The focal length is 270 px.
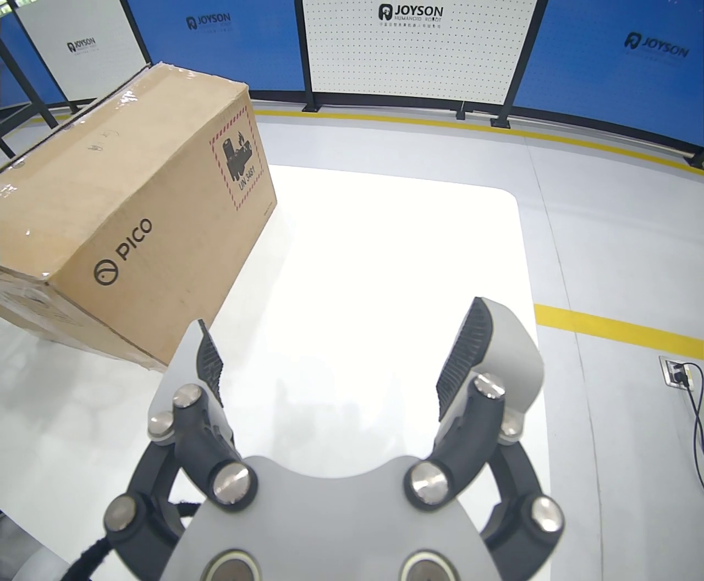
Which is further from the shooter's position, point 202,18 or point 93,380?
point 202,18

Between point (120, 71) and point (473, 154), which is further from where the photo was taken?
point (120, 71)

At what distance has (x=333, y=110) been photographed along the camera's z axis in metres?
2.115

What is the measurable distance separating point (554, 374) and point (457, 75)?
2067 mm

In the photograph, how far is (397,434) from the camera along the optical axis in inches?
9.61

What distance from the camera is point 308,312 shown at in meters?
0.318

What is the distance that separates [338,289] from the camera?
1.094 feet

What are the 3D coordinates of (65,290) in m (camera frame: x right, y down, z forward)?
(-0.171, -0.005, 0.164)

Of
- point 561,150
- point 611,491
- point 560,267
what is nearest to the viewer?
point 611,491

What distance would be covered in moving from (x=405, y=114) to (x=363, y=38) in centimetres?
59.5

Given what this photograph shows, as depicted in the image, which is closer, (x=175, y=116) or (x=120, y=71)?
(x=175, y=116)

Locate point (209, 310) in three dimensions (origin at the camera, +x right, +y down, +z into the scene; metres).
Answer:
(-0.147, 0.018, 0.311)

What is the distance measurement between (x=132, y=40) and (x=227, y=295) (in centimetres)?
314.7

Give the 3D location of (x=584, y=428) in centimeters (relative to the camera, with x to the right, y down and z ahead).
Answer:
(76.5, 39.8, 75.7)

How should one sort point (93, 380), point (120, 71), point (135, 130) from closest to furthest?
point (135, 130)
point (93, 380)
point (120, 71)

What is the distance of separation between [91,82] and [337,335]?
3.783 metres

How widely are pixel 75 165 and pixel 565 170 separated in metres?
2.197

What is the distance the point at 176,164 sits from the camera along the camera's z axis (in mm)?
225

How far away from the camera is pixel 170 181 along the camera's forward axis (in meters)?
0.223

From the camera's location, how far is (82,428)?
26.6cm

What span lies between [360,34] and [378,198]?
216.3cm

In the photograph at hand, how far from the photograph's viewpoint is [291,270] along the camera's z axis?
355mm

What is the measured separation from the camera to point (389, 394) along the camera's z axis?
0.865ft
